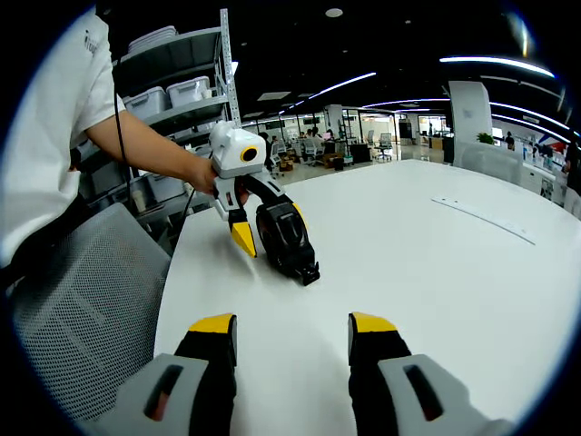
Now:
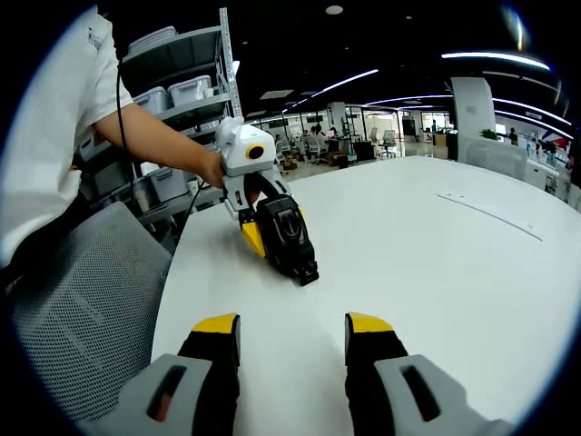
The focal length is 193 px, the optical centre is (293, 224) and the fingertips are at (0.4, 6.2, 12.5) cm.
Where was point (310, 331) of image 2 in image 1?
[309, 331]
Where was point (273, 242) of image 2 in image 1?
[276, 245]
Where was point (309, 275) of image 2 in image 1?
[311, 275]
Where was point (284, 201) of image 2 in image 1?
[286, 205]
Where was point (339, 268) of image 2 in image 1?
[339, 269]
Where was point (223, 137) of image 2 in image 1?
[218, 139]
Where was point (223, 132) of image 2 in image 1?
[218, 134]
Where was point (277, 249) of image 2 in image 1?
[279, 251]
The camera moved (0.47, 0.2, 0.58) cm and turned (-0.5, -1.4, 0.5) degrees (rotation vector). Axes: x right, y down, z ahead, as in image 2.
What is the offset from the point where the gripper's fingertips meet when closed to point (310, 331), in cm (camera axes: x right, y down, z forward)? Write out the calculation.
In image 1: (309, 331)
Lens distortion: too large to triangulate
Estimated depth ≈ 15.0 cm
Right of the camera ≈ 1.4 cm
Down from the camera ≈ 9.3 cm
From the fingertips = (right, down, depth) - fingertips = (1.4, 9.3, 15.0) - (0.4, 6.2, 12.5) = (1.0, 3.1, 2.5) cm
Would closing now pinch that exact spot? no
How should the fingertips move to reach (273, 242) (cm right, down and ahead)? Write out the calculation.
In image 1: (276, 245)
Lens distortion: small
Corrected for the turn = (276, 245) rotated by (0.5, 1.4, -0.5) degrees = (281, 243)
Shift in x = 281 - 273 = 8 px, too small to triangulate
Estimated depth ≈ 21.5 cm
Right of the camera = (x - centre x) · depth / focal length = (273 - 293) · 21.5 / 193 = -2.2 cm
Down from the camera = (y - centre y) · depth / focal length = (242 - 224) · 21.5 / 193 = 2.0 cm
From the fingertips = (right, down, depth) - fingertips = (-2.2, 2.0, 21.5) - (0.4, 6.2, 12.5) = (-2.6, -4.2, 9.0) cm
Would closing now pinch that exact spot? no
